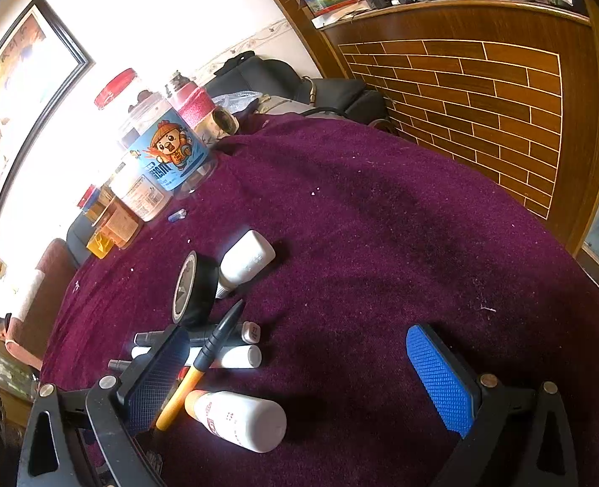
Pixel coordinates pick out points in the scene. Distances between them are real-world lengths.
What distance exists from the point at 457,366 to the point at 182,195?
1.301 ft

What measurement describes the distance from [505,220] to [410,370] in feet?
0.301

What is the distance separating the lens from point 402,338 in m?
0.109

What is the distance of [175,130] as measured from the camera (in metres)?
0.315

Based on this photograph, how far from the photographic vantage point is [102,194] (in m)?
0.356

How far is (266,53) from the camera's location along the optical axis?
1304mm

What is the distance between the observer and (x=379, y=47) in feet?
2.199

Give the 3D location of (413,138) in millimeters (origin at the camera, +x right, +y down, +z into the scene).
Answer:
(458, -422, 904)

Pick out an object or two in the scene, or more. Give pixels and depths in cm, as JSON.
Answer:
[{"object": "white bottle", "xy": [237, 420], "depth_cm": 9.1}]

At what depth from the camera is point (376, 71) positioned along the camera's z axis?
803 millimetres

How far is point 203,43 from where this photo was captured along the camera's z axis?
1.137 meters

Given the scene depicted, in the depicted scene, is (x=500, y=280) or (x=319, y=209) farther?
(x=319, y=209)

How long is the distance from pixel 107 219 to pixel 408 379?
1.593 feet

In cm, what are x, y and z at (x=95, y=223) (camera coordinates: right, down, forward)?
(-36.7, -3.9, 36.1)

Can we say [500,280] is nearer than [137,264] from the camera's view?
Yes

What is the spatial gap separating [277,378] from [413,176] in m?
0.143

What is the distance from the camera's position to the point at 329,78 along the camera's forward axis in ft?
3.428
